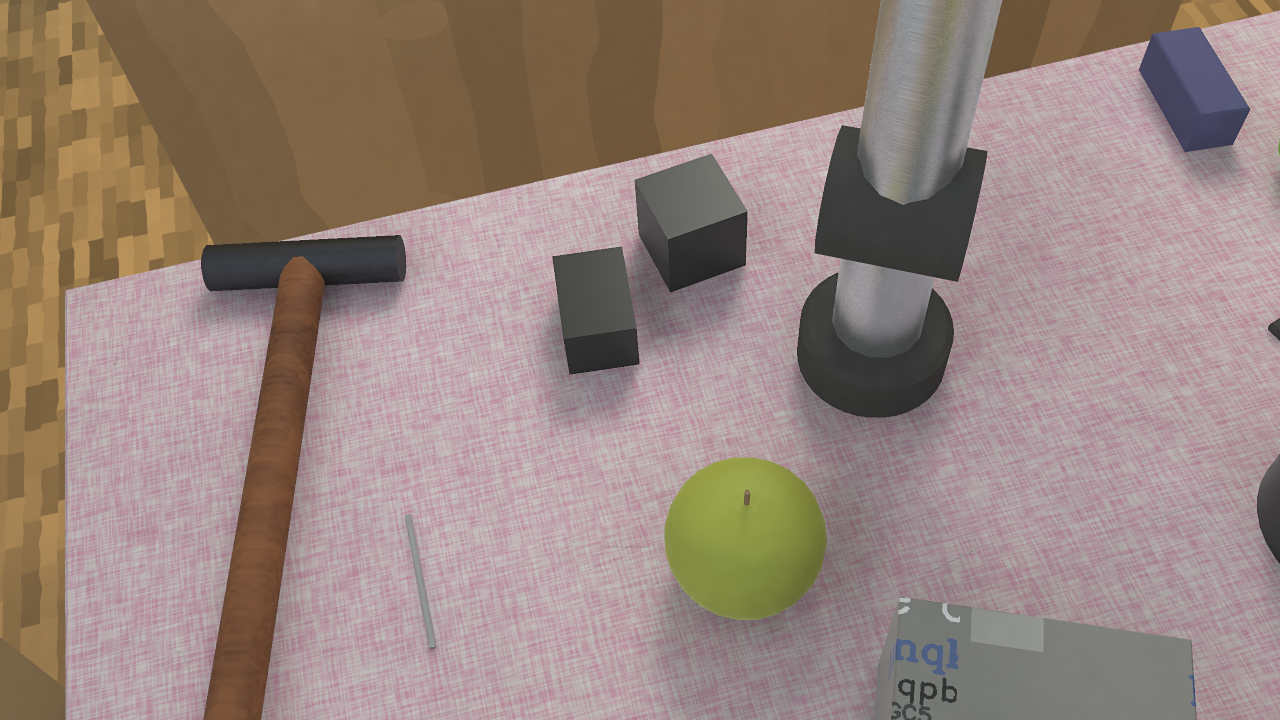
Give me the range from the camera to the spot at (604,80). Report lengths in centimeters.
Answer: 117.1
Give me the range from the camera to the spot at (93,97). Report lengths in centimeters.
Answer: 168.3
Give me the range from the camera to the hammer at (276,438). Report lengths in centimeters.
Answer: 62.4
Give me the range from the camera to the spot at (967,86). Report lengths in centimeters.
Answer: 48.9
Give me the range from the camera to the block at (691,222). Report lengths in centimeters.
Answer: 66.2
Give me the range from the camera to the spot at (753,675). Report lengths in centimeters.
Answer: 56.8
